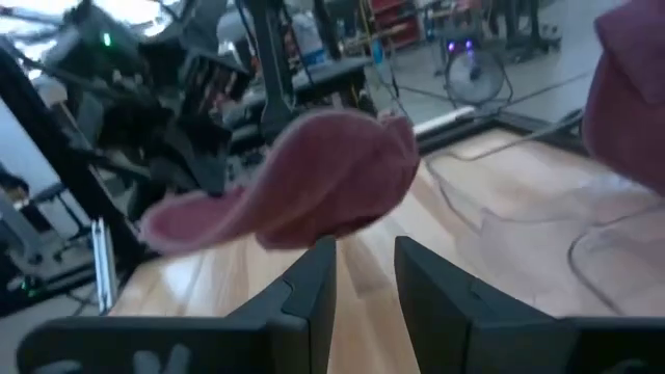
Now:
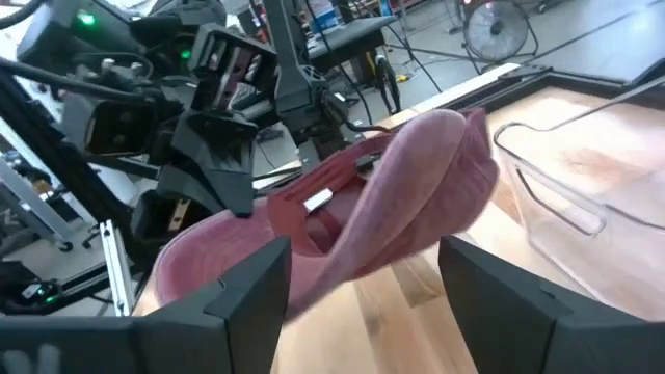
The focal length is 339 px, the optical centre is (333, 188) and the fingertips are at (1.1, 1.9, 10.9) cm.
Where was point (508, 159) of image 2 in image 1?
[436, 180]
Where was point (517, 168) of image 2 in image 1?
[440, 186]
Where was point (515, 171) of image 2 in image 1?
[439, 188]
